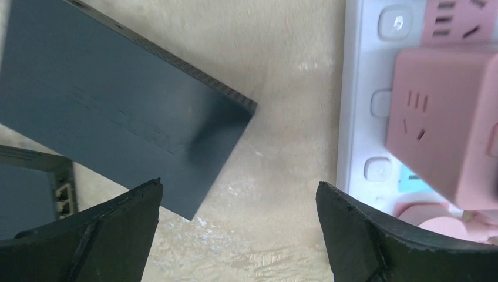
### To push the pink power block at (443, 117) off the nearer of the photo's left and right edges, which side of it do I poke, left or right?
left

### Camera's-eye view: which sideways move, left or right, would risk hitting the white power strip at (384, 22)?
right

